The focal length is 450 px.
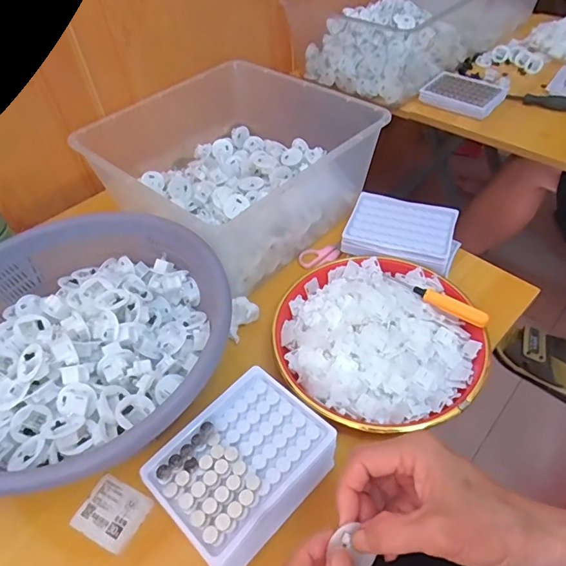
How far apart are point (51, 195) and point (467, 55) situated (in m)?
0.846

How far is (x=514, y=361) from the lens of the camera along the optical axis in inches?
39.10

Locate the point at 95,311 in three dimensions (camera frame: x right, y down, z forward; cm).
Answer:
(-18.2, 2.8, 43.5)

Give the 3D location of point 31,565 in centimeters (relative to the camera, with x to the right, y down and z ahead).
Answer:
(-20.8, 23.3, 37.1)

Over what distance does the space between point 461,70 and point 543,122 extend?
0.656ft

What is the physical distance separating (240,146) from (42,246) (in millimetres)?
332

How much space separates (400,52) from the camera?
2.771ft

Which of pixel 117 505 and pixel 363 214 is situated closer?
pixel 117 505

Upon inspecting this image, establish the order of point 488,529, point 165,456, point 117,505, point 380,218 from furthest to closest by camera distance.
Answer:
point 380,218
point 117,505
point 165,456
point 488,529

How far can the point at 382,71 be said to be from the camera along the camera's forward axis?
2.752 ft

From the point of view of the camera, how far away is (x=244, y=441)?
0.368 meters

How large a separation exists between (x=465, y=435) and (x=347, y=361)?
27.73 inches

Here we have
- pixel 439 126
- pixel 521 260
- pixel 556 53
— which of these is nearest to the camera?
pixel 439 126

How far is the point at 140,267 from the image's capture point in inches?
19.70

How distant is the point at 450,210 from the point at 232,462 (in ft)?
1.382

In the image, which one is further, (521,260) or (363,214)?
(521,260)

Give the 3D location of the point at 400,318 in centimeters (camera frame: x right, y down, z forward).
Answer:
(12.5, 3.8, 48.1)

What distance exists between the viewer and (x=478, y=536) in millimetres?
239

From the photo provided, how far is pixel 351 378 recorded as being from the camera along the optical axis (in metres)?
0.432

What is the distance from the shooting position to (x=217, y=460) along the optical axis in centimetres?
35.2

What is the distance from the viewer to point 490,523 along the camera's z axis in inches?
9.47

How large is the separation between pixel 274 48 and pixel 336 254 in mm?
524

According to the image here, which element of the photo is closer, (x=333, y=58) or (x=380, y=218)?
(x=380, y=218)
